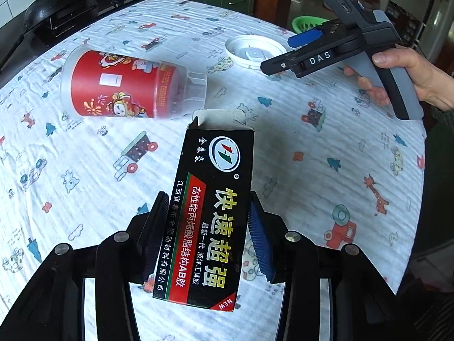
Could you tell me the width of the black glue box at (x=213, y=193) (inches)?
1.6 in

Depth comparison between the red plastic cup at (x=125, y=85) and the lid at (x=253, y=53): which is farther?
the lid

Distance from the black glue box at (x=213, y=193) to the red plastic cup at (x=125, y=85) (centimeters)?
13.4 cm

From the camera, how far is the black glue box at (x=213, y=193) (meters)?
0.110 m

